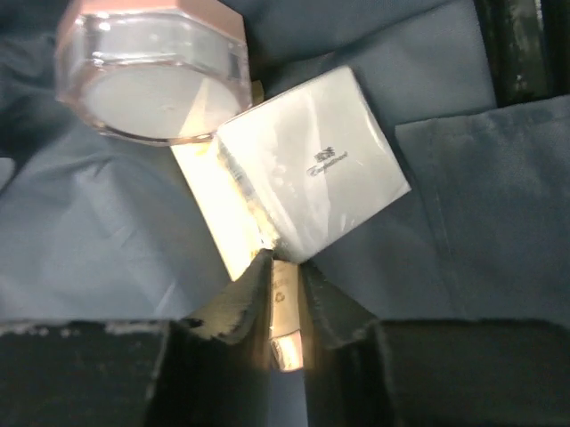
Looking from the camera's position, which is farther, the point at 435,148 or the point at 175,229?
the point at 175,229

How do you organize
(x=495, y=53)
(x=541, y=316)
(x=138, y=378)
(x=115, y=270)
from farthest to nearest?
(x=115, y=270), (x=541, y=316), (x=495, y=53), (x=138, y=378)

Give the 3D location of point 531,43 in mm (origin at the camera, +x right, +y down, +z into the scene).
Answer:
(58, -42, 82)

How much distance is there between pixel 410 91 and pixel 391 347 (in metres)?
0.114

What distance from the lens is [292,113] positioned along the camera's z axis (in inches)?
4.84

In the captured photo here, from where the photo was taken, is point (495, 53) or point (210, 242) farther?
point (210, 242)

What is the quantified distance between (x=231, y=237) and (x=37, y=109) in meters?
0.092

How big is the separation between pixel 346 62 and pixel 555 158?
84 millimetres

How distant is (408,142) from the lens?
131 millimetres

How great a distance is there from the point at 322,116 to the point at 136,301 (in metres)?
0.126

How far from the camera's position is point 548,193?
0.306 ft

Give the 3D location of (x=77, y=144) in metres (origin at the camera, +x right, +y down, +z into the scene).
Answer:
(-0.087, -0.030, 0.142)

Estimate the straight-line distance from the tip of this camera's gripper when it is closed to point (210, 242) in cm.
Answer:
4.8

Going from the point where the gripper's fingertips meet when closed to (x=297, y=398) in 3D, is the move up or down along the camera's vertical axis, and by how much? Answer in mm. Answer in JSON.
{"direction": "down", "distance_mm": 89}

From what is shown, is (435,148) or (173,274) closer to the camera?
(435,148)

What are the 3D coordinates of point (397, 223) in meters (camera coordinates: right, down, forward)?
(0.051, 0.003, 0.162)

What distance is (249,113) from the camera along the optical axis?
120 mm

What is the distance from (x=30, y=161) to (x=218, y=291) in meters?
0.102

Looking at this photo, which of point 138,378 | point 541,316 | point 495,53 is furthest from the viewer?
point 541,316

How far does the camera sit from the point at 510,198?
10.4 centimetres

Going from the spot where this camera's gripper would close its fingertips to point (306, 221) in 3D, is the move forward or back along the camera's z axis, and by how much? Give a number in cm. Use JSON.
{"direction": "back", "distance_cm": 2.4}

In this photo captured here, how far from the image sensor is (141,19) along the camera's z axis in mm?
101

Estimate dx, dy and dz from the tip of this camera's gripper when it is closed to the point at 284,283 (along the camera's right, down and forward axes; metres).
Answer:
(0.000, 0.013, 0.022)

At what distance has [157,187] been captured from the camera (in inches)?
6.34

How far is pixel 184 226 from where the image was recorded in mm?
171

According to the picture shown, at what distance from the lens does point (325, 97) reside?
12.6 centimetres

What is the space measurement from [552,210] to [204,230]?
0.141 metres
